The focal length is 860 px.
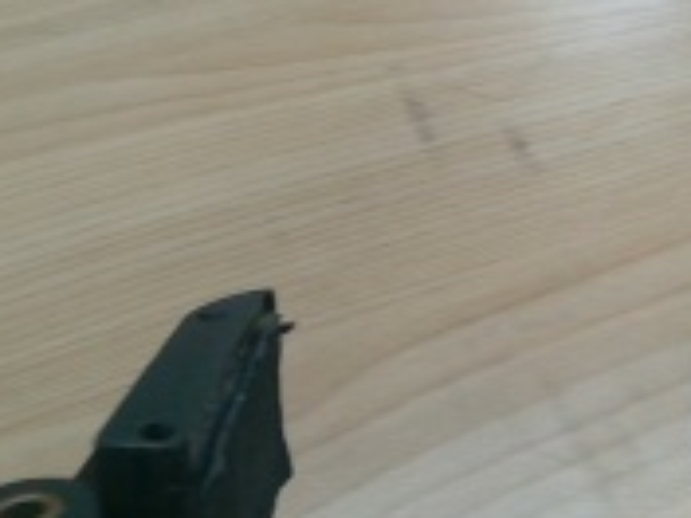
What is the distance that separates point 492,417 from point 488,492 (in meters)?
0.02

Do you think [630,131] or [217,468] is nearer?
[217,468]

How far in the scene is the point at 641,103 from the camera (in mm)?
217

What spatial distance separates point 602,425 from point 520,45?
11.3 cm

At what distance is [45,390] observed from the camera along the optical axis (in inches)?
7.19

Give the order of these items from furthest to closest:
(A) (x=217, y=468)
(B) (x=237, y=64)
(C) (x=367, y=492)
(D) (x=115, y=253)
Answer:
1. (B) (x=237, y=64)
2. (D) (x=115, y=253)
3. (C) (x=367, y=492)
4. (A) (x=217, y=468)

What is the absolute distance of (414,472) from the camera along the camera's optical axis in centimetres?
16.5

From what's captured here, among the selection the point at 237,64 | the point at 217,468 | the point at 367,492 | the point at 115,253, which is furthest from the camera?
the point at 237,64

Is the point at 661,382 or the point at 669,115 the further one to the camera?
the point at 669,115

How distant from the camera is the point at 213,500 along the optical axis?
7.4cm

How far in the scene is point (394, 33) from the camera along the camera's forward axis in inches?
9.41

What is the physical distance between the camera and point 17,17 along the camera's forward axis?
254mm

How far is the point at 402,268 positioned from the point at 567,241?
1.52 inches

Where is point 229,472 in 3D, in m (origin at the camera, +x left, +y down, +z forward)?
(0.011, 0.020, 0.078)

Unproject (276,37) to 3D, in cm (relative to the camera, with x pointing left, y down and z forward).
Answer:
(1.8, -6.1, 24.2)

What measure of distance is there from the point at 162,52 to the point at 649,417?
0.526 feet

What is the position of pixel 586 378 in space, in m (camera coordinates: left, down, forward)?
(-0.050, 0.025, 0.173)

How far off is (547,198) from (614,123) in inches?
1.20

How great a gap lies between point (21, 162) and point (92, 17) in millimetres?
55

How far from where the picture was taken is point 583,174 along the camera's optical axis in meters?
0.20

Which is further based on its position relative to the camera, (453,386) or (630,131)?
(630,131)

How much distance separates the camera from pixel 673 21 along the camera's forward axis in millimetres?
234

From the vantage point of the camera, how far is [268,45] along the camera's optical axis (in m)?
0.24
